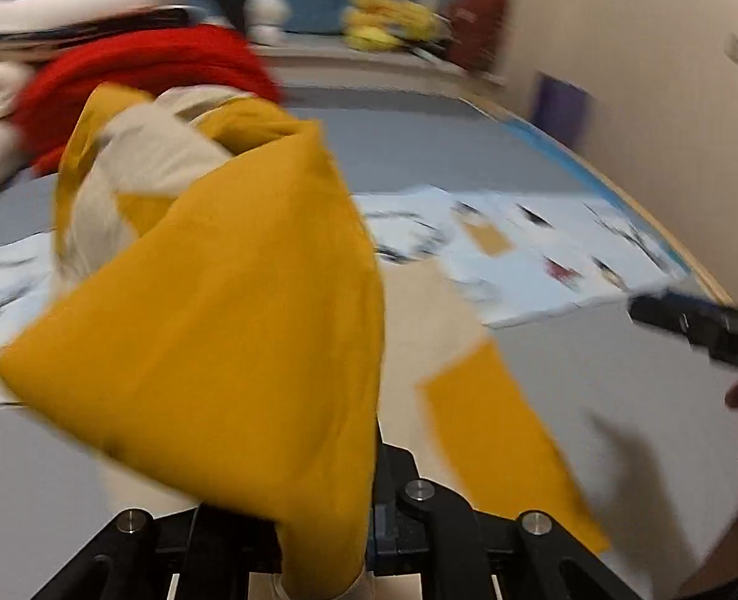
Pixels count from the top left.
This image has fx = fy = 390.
Tell me if the grey sheet at x=401, y=153 is farther away than the surface at x=495, y=46. Format: JSON
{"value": false}
Tell me if the surface at x=69, y=45 is farther away than the surface at x=576, y=455. Format: JSON
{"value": true}
Tell me if the surface at x=532, y=257 is farther away than the surface at x=648, y=473. Format: JSON
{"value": true}
Judging from the image, how far is the grey sheet at x=401, y=153 from the surface at x=648, y=473 in inches? Format: JSON
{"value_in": 28.5}
Please compute the straight-line distance between the surface at x=69, y=45 and the surface at x=181, y=70. Measure in inches. Format: JSON
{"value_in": 12.0}
